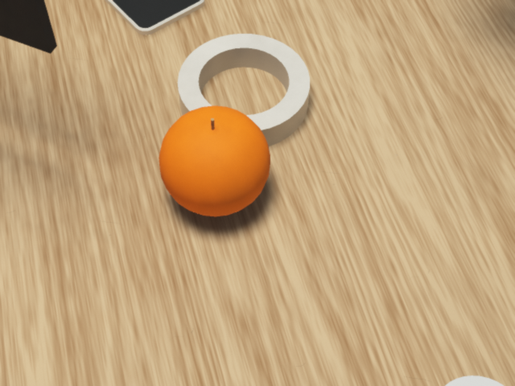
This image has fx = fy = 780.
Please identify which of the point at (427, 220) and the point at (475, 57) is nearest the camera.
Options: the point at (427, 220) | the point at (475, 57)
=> the point at (427, 220)
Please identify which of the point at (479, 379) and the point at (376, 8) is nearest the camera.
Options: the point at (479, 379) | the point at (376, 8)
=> the point at (479, 379)
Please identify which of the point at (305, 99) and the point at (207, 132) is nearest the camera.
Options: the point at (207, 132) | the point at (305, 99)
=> the point at (207, 132)
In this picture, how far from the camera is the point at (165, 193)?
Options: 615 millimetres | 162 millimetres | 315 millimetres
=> 615 millimetres
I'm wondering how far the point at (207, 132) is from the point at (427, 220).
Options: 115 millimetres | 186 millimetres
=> 186 millimetres
